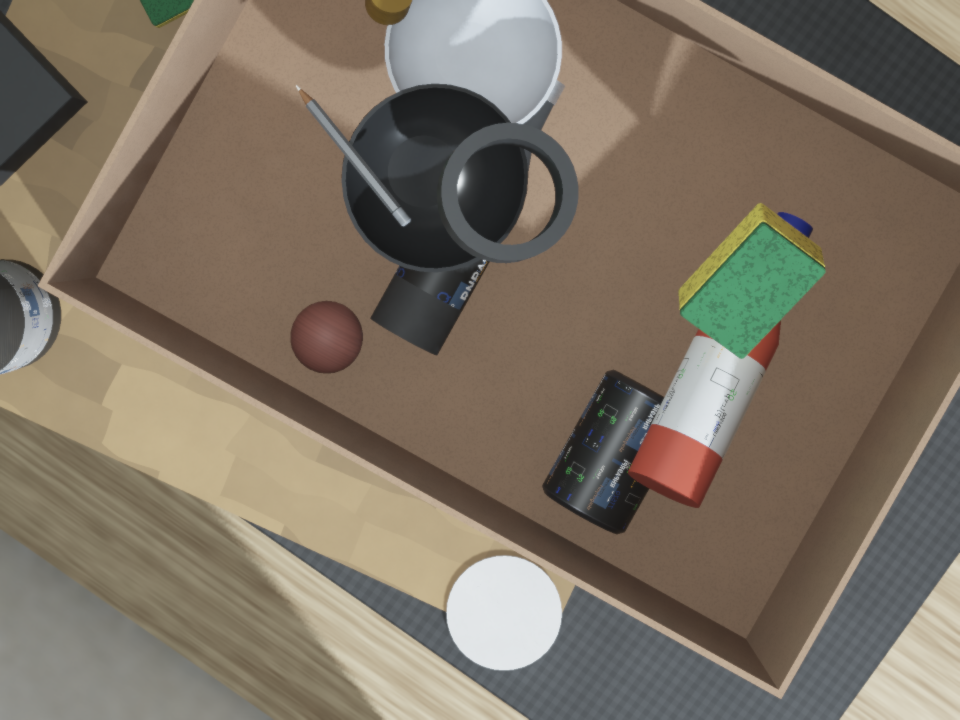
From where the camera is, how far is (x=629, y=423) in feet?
6.136

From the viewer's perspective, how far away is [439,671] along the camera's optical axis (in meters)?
2.770

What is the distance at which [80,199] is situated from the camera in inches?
76.32

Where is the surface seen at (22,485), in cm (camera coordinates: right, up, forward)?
(-51.5, -14.1, 275.9)

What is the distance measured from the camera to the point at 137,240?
193.7 centimetres

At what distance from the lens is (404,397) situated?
1943 mm

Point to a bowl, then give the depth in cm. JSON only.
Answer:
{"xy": [479, 50], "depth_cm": 189.6}

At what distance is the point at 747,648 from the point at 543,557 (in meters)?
0.233

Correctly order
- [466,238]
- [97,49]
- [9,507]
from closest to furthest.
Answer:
[466,238] → [97,49] → [9,507]

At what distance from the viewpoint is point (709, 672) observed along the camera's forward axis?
196.0 cm

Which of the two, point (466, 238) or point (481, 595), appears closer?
point (466, 238)

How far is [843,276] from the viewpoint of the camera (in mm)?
1938

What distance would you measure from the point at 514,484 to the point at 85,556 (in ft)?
3.120

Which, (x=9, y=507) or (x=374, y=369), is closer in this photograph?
(x=374, y=369)

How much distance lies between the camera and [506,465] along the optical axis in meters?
1.946

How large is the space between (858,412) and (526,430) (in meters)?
0.263

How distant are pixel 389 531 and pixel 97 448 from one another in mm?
241

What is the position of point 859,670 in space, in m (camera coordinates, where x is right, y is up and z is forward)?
(0.303, -0.248, 1.960)
